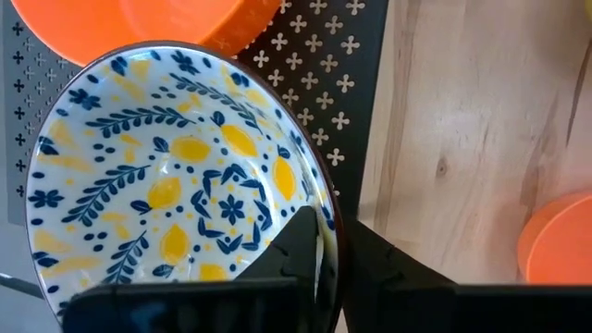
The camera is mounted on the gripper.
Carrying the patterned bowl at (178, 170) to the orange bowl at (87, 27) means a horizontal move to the left in the frame.
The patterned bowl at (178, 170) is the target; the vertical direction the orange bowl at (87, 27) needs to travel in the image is down.
